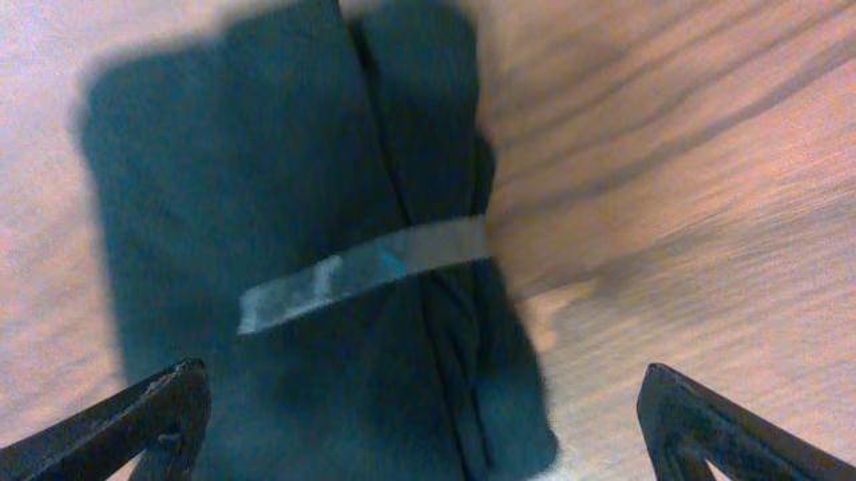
[INFO] claw alignment to the teal garment near (281, 140): left 0.052m, then up 0.038m
[INFO] fingertip advance needed to reach the teal garment near (281, 140): 0.085m
